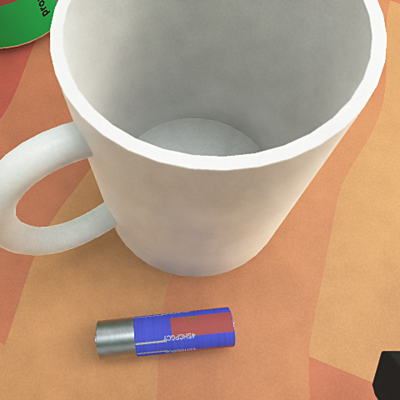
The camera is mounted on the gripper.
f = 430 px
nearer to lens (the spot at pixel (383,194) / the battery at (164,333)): the battery at (164,333)
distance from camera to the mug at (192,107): 0.19 m
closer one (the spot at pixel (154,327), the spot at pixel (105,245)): the spot at pixel (154,327)
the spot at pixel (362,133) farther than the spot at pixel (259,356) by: 0.04 m
